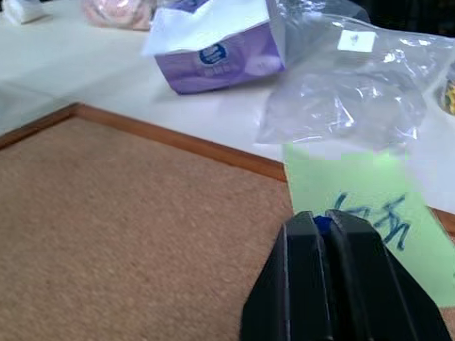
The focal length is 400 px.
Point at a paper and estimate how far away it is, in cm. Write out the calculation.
Position in the image: (360, 42)
Edges: (339, 40), (373, 42)
Size in pixels = sqrt((373 - 339)^2 + (42 - 40)^2) = 34 px
Physical size: about 3.9 cm
Distance = focal length * physical size / size in pixels = 400 * 3.9 / 34 = 45.9 cm
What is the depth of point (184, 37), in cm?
35.7
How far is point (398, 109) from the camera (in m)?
0.337
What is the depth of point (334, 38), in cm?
44.9
